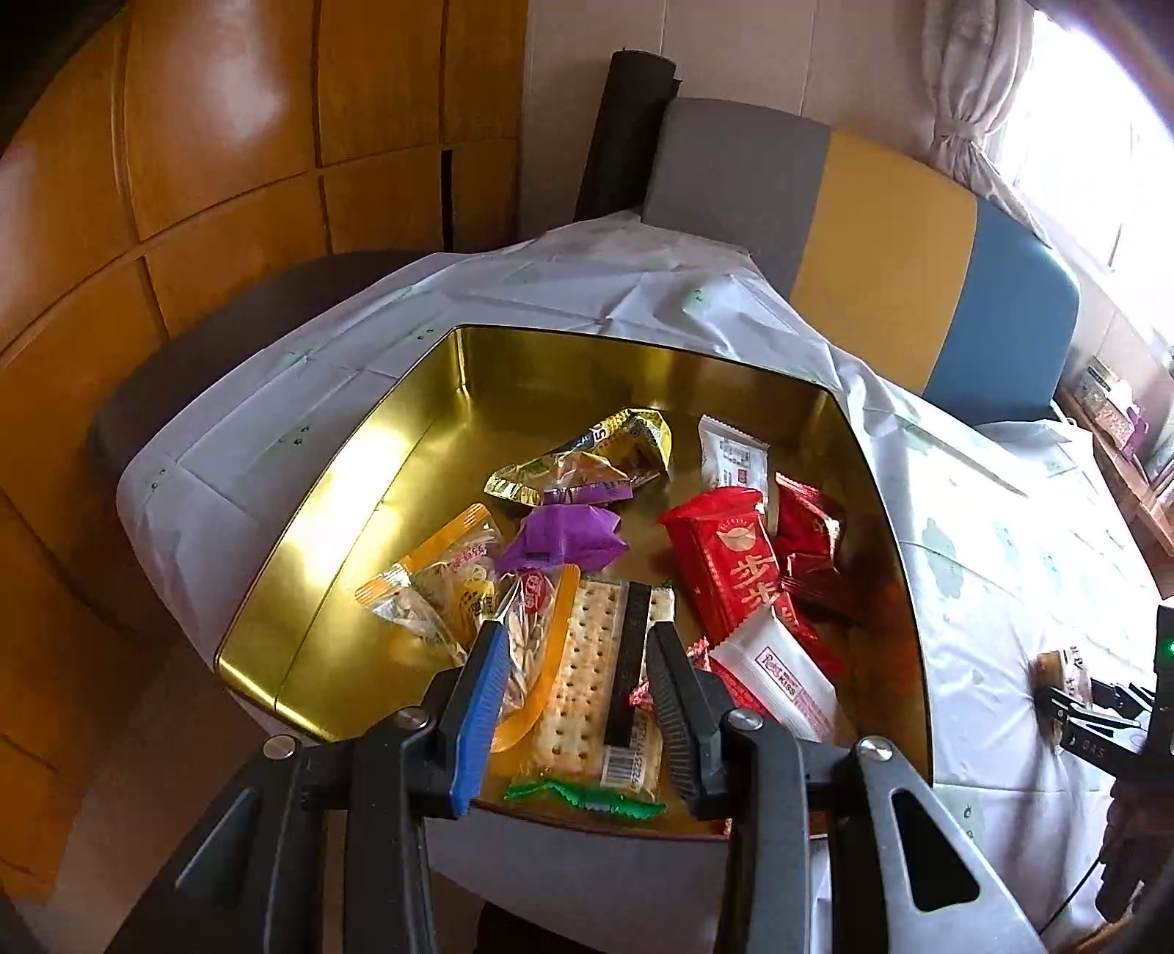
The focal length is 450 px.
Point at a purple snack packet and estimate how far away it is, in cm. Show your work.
Location: (556, 534)
Edges: (562, 504), (562, 564)
Size in pixels = 564 - 504 = 60 px
Actual size ≈ 2.6 cm
Distance = focal length · actual size / size in pixels = 450 · 2.6 / 60 = 19.5 cm
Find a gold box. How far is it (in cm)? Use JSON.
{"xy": [491, 398], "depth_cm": 31.3}
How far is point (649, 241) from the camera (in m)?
0.660
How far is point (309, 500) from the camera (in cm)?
17.8
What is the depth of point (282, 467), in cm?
26.0
